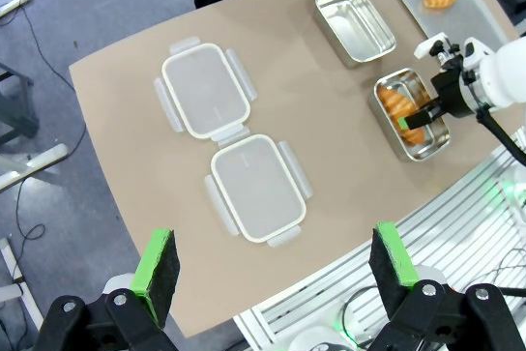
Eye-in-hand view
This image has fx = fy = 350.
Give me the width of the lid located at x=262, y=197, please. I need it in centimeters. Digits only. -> 13.4
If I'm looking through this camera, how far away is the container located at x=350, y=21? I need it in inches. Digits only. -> 30.7
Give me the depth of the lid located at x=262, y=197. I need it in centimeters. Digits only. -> 64.8
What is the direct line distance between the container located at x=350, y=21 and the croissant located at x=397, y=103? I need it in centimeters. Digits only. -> 23.0
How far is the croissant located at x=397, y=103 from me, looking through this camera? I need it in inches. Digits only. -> 27.6
